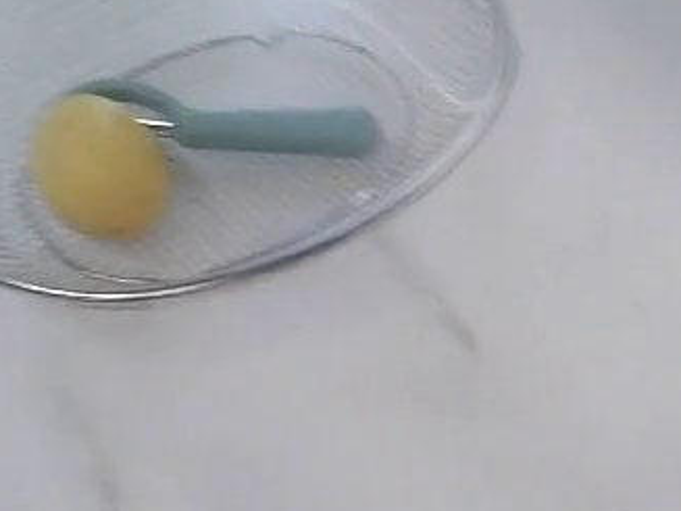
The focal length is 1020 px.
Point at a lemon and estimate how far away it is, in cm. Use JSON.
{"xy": [96, 163], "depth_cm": 45.1}
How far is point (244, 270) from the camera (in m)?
0.492
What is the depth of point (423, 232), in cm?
52.3
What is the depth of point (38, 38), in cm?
53.2
